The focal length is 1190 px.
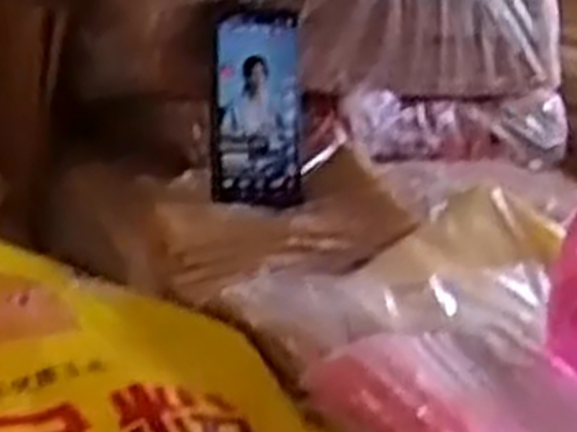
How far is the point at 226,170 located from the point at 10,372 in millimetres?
273

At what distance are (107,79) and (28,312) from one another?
238 mm

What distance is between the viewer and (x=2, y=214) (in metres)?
0.984

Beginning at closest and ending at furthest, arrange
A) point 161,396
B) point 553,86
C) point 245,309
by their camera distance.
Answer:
point 161,396
point 245,309
point 553,86

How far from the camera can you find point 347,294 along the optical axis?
82.2 centimetres

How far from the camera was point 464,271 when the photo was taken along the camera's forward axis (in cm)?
87.2

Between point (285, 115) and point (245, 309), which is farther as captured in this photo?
point (285, 115)

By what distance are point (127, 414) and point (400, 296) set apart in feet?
0.745

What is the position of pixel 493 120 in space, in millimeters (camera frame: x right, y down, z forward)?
(191, -89, 1130)

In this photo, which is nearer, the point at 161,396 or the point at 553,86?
the point at 161,396

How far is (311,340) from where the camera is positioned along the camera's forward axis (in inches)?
29.99

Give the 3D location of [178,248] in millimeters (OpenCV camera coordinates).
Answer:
(-81, 24, 874)

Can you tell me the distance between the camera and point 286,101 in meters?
0.957

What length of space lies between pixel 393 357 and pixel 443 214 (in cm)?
20.1

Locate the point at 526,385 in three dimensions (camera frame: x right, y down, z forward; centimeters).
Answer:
(14.9, 10.6, 75.6)

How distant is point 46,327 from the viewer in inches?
30.34

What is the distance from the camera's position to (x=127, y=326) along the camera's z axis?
0.787 metres

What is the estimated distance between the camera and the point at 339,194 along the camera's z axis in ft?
3.071

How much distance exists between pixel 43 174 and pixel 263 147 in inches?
7.39

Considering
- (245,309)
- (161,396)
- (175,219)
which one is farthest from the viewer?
(175,219)

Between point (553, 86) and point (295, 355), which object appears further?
point (553, 86)

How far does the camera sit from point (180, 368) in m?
0.754

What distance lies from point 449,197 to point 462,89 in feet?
0.619
